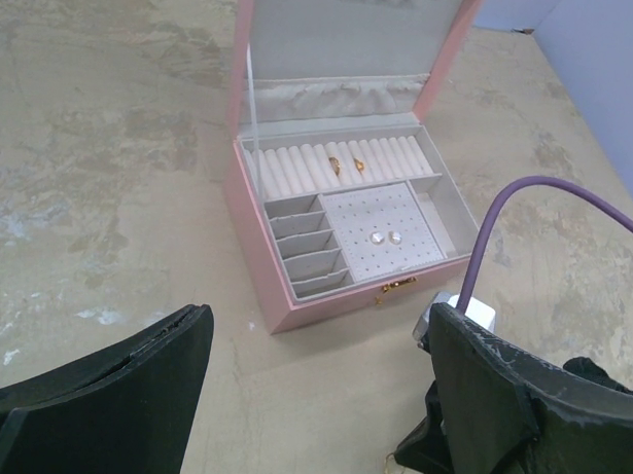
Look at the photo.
**Estimate the camera's range to pixel (492, 182).**
0.63 metres

**Find out if pixel (239, 311) is farther than 0.2 metres from the camera**
yep

**how far away is pixel (48, 344) from the camera in this shot**
0.37 metres

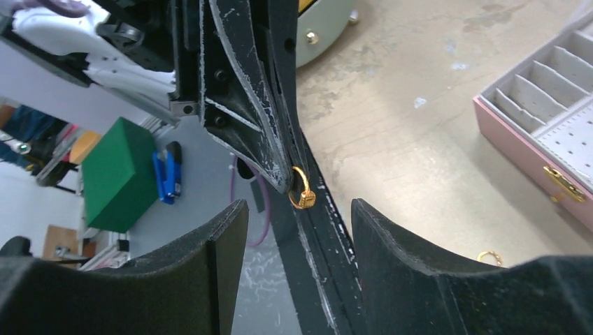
**Estimate the camera's range to pixel (1, 185).**
2.11 metres

**Find out if pixel (247, 287) is farther than 0.34 metres from the camera**
yep

**how far away is pixel (282, 278) from the camera in this shot**
0.45 metres

